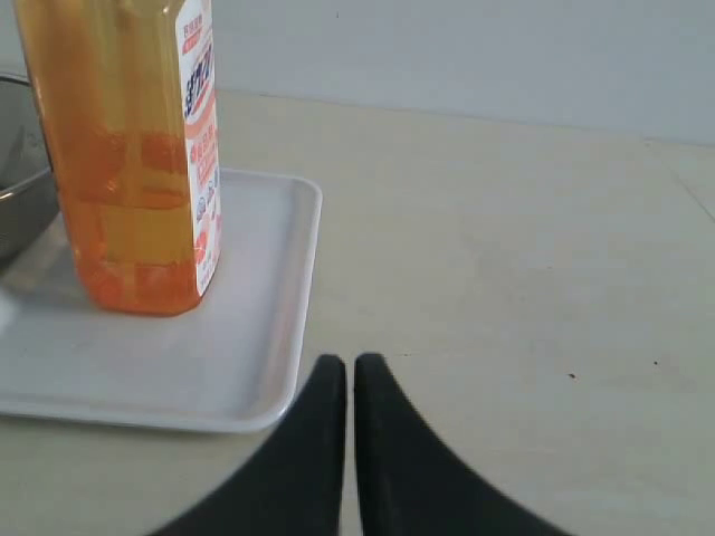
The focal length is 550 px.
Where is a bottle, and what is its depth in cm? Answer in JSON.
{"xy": [120, 69], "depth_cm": 25.9}
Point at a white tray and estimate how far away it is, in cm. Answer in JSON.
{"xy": [209, 369], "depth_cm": 32.9}
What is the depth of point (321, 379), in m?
0.102
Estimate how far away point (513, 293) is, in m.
0.415
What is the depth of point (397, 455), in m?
0.077
